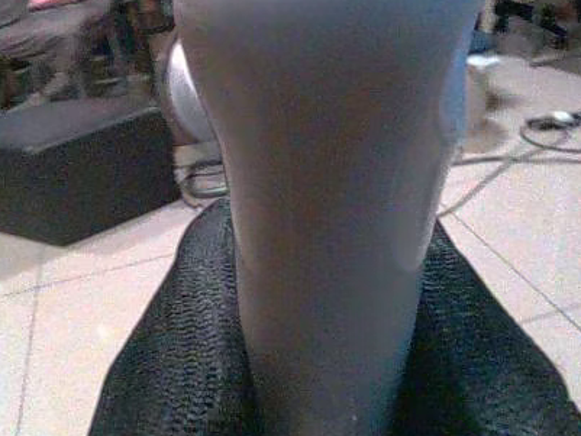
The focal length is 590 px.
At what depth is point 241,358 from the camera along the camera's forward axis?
2.36 inches

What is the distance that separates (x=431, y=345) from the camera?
0.208 ft

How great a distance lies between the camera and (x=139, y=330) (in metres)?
0.072

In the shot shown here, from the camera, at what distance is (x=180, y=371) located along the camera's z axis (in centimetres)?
5.7

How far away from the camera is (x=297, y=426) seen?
0.065 m

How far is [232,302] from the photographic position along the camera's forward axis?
63mm

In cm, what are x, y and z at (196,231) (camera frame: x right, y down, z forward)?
(-1.4, 0.2, 8.5)

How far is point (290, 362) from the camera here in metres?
0.060

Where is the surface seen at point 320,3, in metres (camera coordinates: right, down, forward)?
(0.003, -0.021, 0.058)

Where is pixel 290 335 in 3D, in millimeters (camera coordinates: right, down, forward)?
(0, 11, 58)

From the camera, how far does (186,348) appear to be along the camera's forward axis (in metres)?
0.059

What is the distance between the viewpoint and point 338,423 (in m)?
0.065
